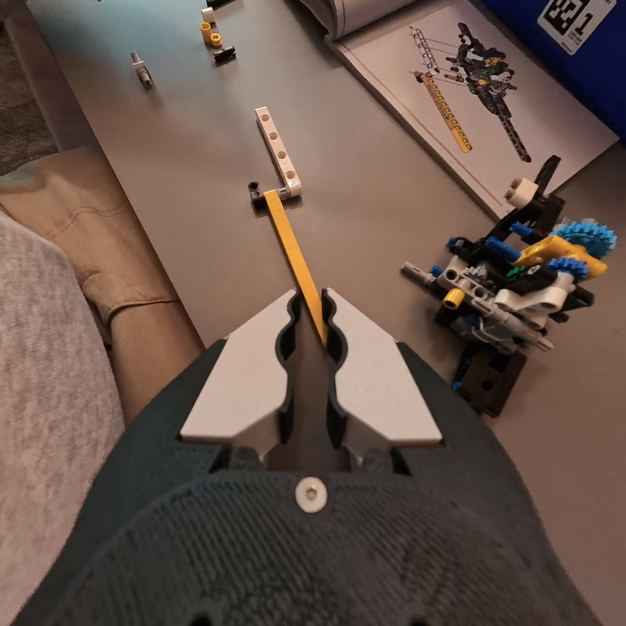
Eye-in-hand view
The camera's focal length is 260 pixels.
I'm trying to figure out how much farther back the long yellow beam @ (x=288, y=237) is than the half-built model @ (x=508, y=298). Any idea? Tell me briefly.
3.9 centimeters, approximately.
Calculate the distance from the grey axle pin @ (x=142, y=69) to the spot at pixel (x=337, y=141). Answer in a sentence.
It comes to 14.1 centimeters.
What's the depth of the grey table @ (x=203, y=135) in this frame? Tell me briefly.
Depth: 17.8 centimeters.
